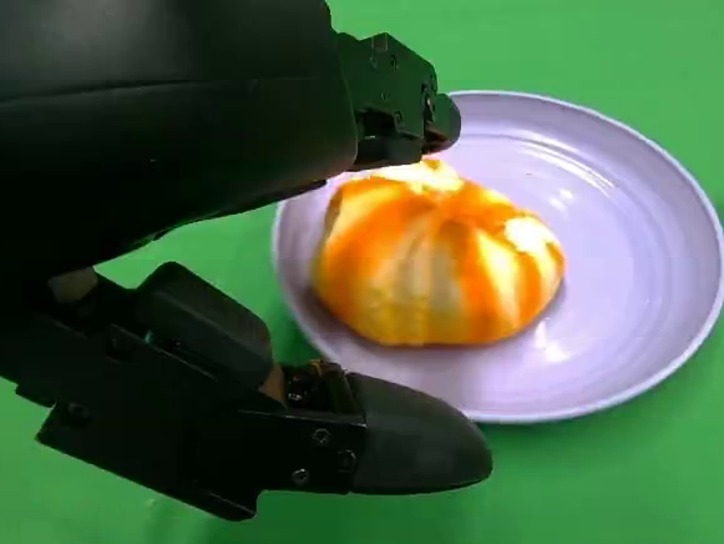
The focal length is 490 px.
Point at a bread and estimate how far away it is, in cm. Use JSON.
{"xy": [435, 262], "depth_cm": 19.3}
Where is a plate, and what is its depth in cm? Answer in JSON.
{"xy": [634, 313], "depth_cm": 21.3}
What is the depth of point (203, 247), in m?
0.263
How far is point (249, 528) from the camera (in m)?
0.179
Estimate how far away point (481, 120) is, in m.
0.290
